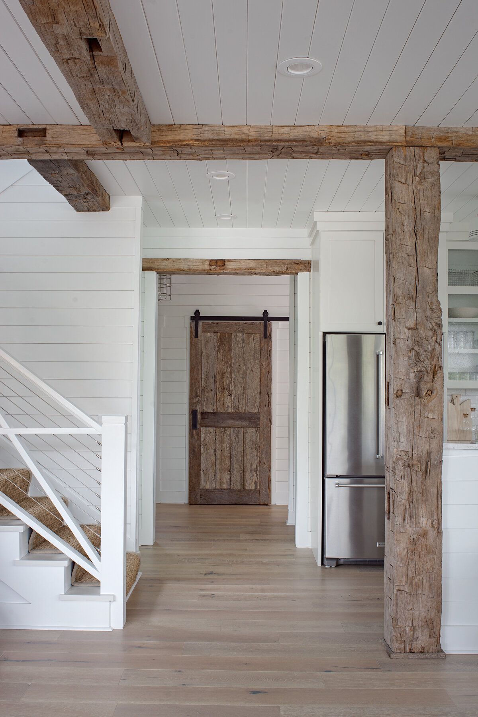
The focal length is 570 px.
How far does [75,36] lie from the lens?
1924mm

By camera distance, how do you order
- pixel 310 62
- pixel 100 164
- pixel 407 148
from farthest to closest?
1. pixel 100 164
2. pixel 407 148
3. pixel 310 62

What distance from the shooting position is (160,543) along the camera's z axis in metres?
4.82

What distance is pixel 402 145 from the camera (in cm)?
288

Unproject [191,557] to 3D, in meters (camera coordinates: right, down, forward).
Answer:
(-0.37, 1.55, 4.45)

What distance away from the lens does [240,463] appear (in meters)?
6.51

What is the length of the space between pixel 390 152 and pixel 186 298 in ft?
12.9

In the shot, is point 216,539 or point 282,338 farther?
point 282,338

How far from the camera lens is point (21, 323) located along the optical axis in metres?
4.27

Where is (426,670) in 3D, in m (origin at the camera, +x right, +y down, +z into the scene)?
(0.89, 1.48, 2.71)

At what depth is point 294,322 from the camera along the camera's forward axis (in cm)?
536

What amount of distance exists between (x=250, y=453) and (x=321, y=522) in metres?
2.23

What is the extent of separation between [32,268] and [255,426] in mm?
3197

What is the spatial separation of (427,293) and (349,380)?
163 centimetres

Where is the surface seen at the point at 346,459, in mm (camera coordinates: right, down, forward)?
(820, 771, 4359)

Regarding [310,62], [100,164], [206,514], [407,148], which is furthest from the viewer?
[206,514]

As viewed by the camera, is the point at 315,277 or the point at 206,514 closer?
the point at 315,277

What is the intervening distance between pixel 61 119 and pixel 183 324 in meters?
3.79

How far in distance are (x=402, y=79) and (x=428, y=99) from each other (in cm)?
23

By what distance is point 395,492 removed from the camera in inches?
111

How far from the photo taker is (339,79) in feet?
8.25

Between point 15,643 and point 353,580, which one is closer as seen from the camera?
point 15,643

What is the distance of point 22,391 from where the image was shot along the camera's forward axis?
4.22 metres
